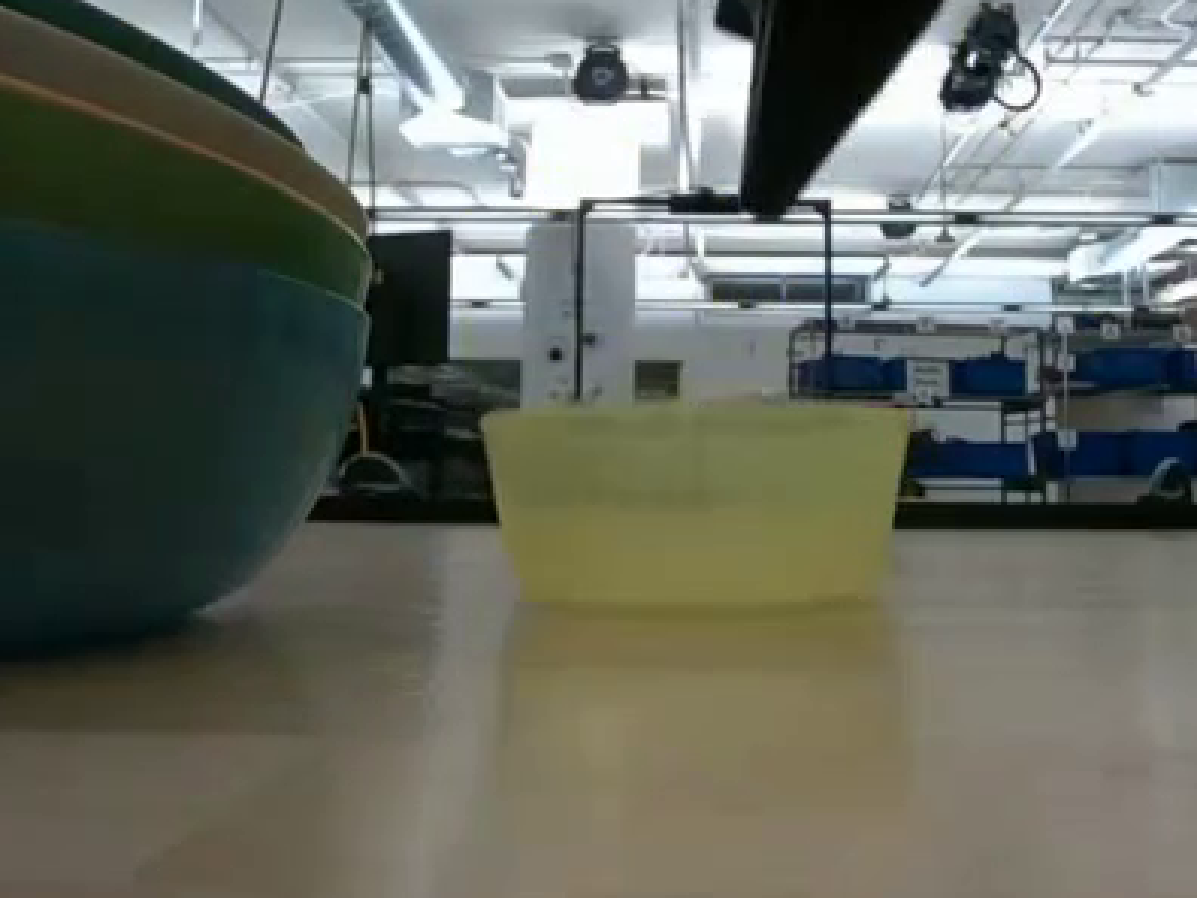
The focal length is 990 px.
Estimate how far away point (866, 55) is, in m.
0.22
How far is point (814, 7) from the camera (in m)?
0.22
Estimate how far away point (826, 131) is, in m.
0.22
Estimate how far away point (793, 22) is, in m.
0.22
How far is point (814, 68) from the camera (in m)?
0.22
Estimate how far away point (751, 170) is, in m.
0.23
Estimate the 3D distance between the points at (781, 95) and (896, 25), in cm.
2.9
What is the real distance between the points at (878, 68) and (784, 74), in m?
0.02
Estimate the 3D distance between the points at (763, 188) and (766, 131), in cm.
2.1
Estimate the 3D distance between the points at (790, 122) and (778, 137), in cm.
0.4
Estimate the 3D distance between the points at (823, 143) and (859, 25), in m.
0.03
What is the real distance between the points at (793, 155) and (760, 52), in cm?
4.0
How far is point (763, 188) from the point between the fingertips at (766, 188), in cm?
0.7
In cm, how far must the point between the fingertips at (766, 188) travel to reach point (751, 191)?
0.7
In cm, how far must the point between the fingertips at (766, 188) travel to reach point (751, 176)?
0.9
